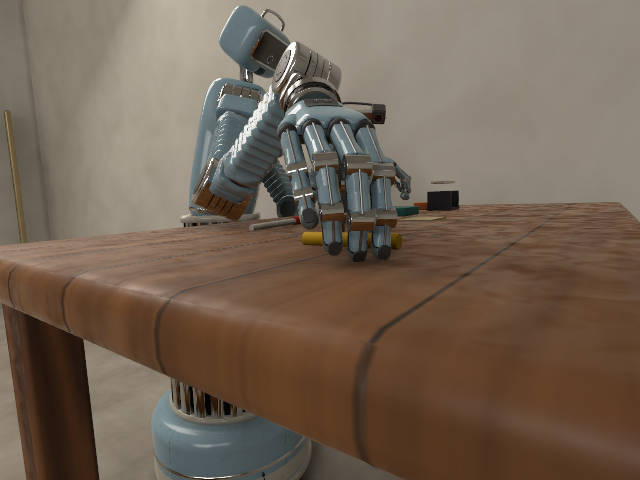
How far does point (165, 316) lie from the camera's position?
0.19 meters

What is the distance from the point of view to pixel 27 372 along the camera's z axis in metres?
0.47

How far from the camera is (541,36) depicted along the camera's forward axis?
118.3cm

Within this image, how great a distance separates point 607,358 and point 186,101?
8.135 ft

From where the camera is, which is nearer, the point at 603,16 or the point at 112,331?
the point at 112,331

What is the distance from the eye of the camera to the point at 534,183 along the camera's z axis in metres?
1.24

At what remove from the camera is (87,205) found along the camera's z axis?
3210 millimetres

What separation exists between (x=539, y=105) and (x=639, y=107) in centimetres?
25.0

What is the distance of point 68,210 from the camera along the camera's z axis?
3.45m

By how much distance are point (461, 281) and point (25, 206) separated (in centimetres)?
446.7

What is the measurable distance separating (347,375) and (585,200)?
132.4 cm

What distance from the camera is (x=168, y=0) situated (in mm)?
2253

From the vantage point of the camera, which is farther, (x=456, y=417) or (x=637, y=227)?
(x=637, y=227)

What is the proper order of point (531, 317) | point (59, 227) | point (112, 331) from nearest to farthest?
point (531, 317), point (112, 331), point (59, 227)

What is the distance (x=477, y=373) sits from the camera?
0.11 m

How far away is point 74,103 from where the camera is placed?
313.5 centimetres

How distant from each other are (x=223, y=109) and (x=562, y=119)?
102.6 centimetres

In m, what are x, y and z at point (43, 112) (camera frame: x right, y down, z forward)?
(-2.572, -1.186, 3.533)

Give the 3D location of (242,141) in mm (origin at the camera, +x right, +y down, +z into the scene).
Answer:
(-111, -142, 546)

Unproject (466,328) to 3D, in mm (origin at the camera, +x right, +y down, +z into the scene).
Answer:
(51, 31, 133)

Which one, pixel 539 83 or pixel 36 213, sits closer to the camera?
pixel 539 83

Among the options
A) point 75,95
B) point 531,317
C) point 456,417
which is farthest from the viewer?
point 75,95

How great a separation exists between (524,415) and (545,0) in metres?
1.47
